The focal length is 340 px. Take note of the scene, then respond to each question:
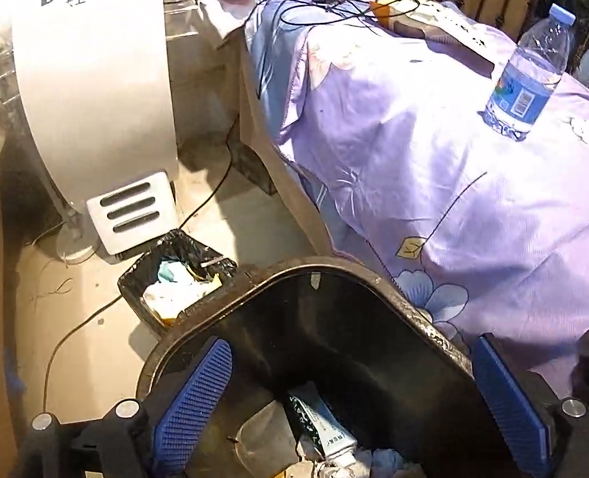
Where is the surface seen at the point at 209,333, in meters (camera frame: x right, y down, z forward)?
(-0.063, 0.066, 0.234)

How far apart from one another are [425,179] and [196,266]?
492 millimetres

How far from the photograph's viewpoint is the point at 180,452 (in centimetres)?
7.3

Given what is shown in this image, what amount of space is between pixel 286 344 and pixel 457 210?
22.0 centimetres

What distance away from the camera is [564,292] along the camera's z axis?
21.4 centimetres

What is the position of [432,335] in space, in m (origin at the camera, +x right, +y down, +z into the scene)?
(0.097, 0.070, 0.224)

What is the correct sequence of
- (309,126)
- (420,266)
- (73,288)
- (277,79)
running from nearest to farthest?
(420,266)
(309,126)
(277,79)
(73,288)

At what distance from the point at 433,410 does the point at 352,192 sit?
27.0 centimetres

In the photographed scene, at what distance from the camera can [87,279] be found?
0.927m

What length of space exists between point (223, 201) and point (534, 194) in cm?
99.3

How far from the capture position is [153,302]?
628mm

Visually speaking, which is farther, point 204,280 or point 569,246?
point 204,280

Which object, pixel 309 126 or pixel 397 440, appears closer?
pixel 397 440

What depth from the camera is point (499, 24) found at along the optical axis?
36.86 inches

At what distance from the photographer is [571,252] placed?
0.222 meters

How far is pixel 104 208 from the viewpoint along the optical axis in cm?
83.5

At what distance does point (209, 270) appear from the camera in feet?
2.122

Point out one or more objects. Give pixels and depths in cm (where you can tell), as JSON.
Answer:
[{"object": "white machine", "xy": [90, 57], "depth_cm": 54.5}, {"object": "smaller lined bin", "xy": [179, 274], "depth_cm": 67.3}, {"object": "clear water bottle", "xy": [528, 79]}, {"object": "squeezed tube", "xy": [321, 425], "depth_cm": 37.6}, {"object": "dark bin", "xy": [330, 375], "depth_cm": 40.2}]
